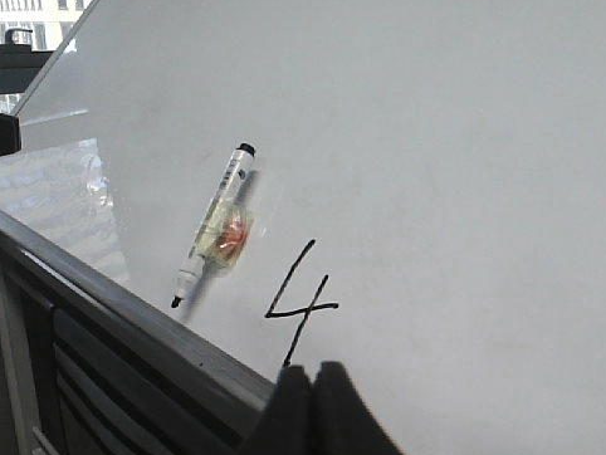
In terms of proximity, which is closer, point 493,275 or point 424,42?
point 493,275

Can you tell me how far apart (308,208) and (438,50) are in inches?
5.31

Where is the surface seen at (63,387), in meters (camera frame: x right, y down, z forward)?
(-0.291, 0.195, 0.755)

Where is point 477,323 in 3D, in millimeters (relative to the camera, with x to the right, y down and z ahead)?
(87, 48, 306)

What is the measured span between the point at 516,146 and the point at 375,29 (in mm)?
170

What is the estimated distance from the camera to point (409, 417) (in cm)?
30.4

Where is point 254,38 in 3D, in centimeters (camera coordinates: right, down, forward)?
(-4.3, -16.8, 55.6)

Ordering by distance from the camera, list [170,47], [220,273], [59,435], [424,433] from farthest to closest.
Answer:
[59,435]
[170,47]
[220,273]
[424,433]

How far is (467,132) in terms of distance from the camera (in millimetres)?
366

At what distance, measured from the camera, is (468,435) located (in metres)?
0.28

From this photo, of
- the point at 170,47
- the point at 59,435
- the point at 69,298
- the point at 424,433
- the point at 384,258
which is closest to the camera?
the point at 424,433

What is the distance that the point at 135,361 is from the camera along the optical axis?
1.786 feet

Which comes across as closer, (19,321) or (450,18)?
(450,18)

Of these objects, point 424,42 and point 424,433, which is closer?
point 424,433

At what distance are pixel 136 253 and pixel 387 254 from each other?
24.5 centimetres

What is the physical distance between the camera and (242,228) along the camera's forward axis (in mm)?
444

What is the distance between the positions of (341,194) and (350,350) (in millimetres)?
110

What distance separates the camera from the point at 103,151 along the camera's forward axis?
2.076 ft

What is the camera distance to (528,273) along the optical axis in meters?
0.30

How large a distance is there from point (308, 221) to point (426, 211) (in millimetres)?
88

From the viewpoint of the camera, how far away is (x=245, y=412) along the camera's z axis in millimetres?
364

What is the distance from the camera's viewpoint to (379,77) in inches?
17.13

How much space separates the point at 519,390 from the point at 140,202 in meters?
0.38
